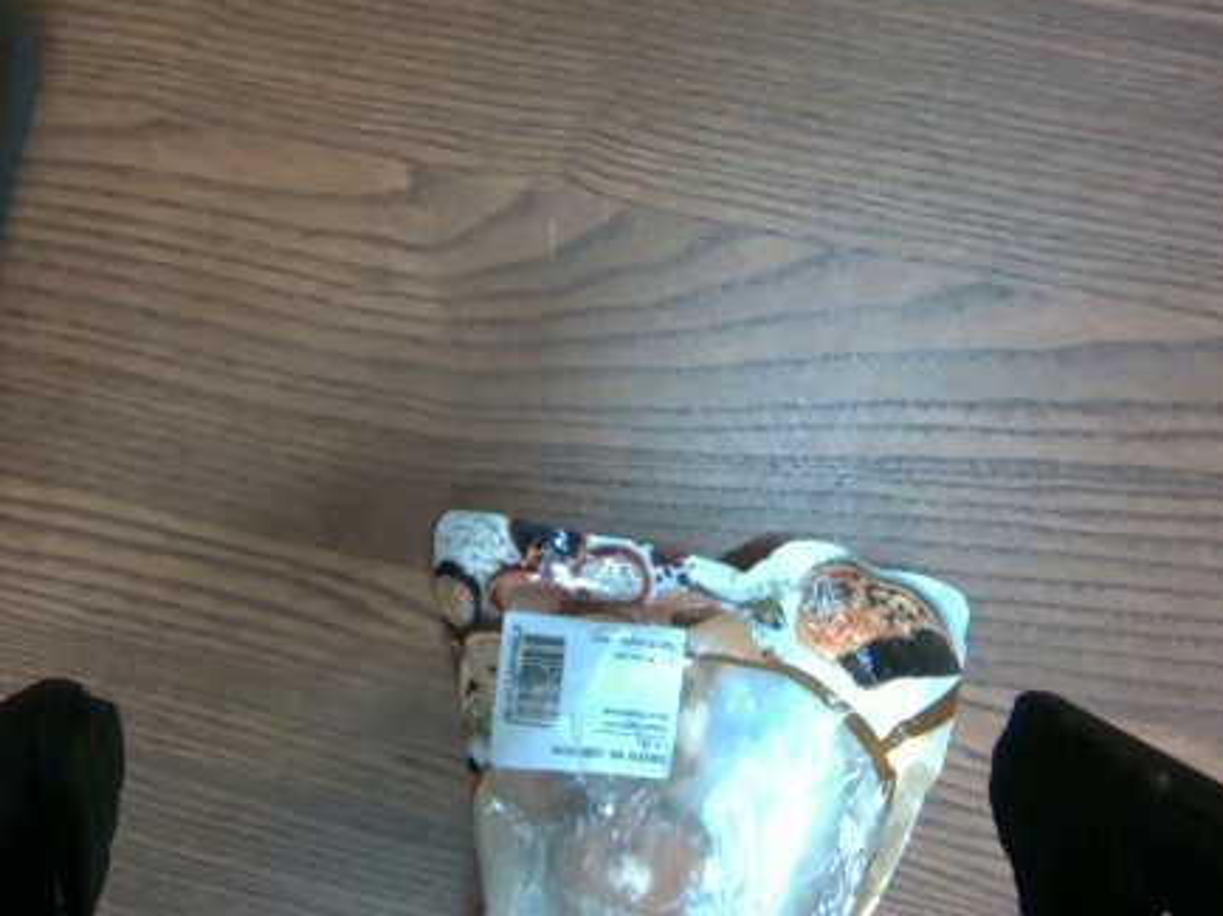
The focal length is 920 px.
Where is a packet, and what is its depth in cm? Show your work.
Location: (705, 703)
Endpoints: (463, 714), (951, 714)
Size in the image = 951 − 463 = 488 px
True size ≈ 13.1 cm
Depth = focal length × true size ÷ size in the image = 920 × 13.1 ÷ 488 = 24.7 cm
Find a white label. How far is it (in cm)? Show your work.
Location: (587, 675)
Endpoints: (496, 688), (678, 706)
Size in the image = √((678 − 496)² + (706 − 688)²) = 183 px
True size ≈ 4.9 cm
Depth = focal length × true size ÷ size in the image = 920 × 4.9 ÷ 183 = 24.6 cm
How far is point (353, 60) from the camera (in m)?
0.291
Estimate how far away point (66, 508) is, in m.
0.285
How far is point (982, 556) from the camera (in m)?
0.272
